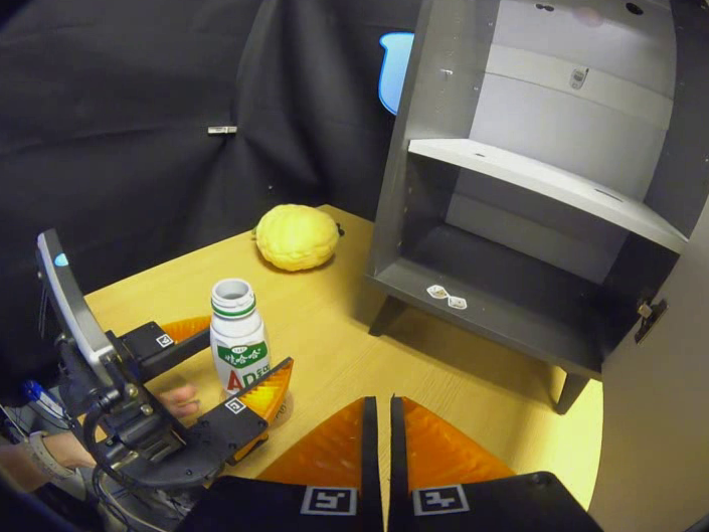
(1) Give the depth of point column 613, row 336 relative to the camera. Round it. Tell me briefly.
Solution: About 12 inches from the camera.
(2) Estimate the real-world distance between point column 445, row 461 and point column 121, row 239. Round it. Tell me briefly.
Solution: approx 46 inches
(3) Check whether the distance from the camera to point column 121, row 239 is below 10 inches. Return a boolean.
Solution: false
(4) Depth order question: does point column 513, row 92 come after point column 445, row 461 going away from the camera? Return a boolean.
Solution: true
